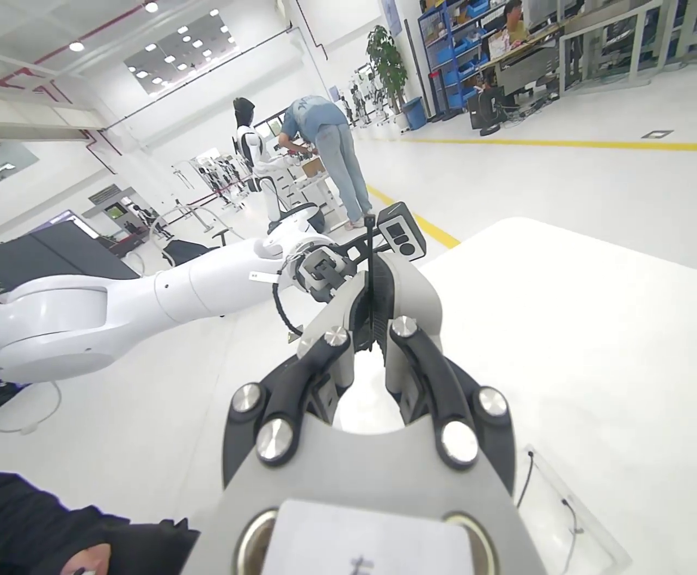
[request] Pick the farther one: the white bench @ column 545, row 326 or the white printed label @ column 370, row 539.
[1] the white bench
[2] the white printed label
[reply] [1] the white bench
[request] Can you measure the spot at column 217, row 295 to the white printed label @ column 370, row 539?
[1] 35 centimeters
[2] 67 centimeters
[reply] [1] 35 centimeters
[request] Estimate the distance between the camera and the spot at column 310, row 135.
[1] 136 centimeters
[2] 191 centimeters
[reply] [2] 191 centimeters
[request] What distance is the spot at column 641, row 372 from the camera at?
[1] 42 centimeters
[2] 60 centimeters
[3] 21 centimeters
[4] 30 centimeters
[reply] [4] 30 centimeters
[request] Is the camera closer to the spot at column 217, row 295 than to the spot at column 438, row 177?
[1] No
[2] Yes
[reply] [2] Yes
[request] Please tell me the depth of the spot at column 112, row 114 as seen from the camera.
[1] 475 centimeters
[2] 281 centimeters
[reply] [1] 475 centimeters
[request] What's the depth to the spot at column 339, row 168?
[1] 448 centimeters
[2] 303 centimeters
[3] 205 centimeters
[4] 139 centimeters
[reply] [3] 205 centimeters
